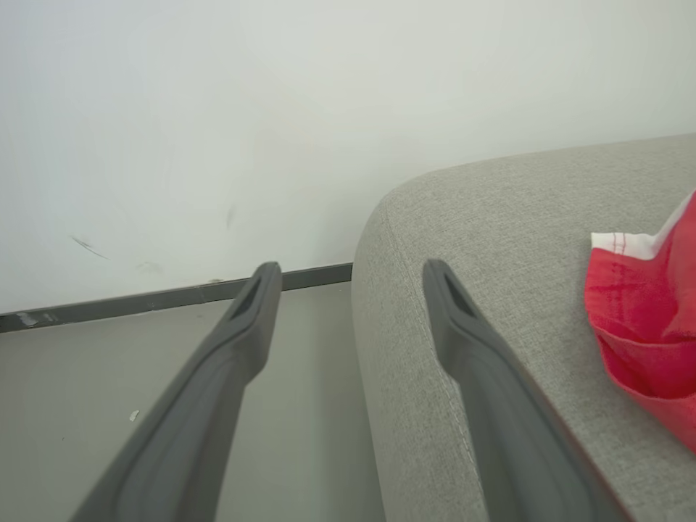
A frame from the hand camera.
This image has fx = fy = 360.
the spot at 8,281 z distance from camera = 61.6 centimetres
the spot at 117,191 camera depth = 54.8 centimetres
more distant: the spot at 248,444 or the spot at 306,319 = the spot at 306,319
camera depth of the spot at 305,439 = 49.2 centimetres
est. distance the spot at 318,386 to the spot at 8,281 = 60.3 centimetres
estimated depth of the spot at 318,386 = 55.5 centimetres
